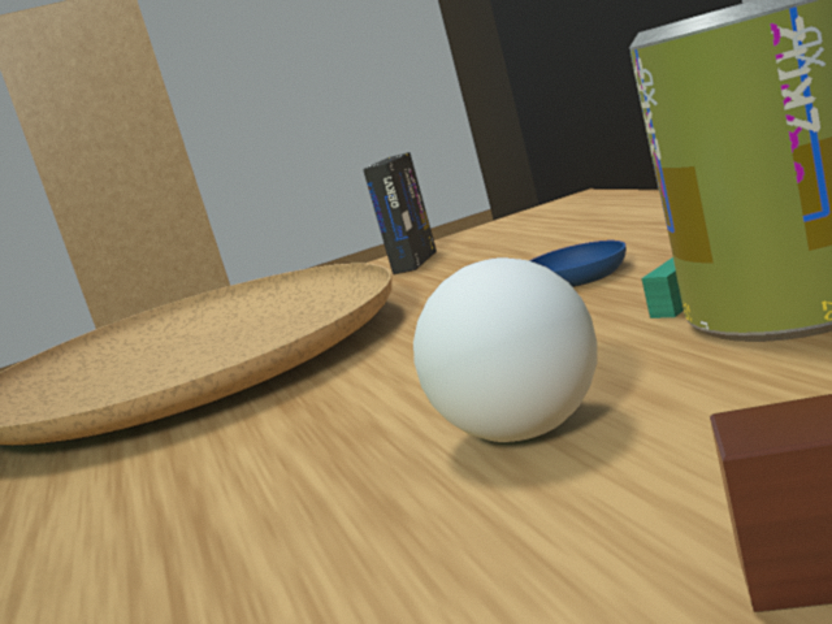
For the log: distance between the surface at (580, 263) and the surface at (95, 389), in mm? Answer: Roughly 278mm
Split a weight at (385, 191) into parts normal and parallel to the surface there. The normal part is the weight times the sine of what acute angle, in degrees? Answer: Roughly 0 deg
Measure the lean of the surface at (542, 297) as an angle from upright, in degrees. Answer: Roughly 40 deg
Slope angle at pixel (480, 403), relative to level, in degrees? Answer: Roughly 76 deg
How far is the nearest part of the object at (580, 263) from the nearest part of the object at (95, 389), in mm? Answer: Roughly 69mm
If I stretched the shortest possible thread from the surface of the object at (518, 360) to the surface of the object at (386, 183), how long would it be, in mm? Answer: Roughly 294mm
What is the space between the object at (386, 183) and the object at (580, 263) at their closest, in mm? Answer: Roughly 133mm
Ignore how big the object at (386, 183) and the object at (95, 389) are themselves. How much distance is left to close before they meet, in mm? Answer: Roughly 45mm
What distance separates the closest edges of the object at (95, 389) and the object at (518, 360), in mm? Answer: Roughly 114mm
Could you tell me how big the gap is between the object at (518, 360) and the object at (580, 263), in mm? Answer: Roughly 138mm
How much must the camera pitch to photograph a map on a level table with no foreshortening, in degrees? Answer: Roughly 77 deg
